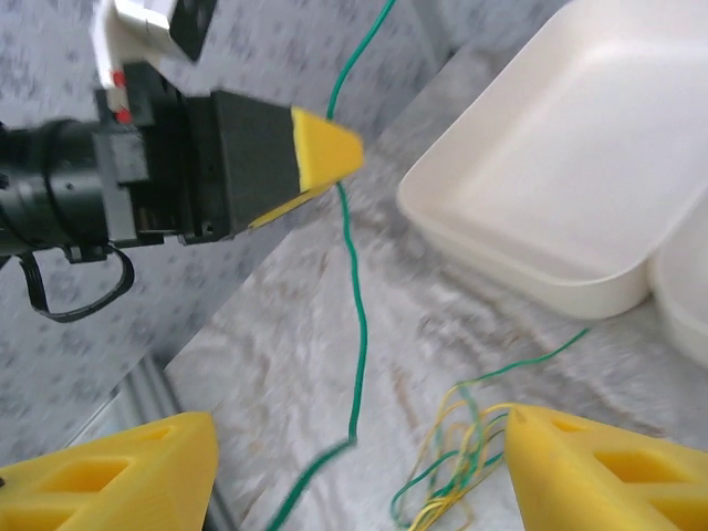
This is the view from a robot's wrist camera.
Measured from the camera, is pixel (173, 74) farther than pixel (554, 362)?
Yes.
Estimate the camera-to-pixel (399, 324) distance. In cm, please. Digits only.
46.4
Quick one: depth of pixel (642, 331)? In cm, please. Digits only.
34.0
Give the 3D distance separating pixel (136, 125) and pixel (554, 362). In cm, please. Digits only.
34.6
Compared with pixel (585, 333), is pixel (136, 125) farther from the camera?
No.
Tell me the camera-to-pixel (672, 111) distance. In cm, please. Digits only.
44.1
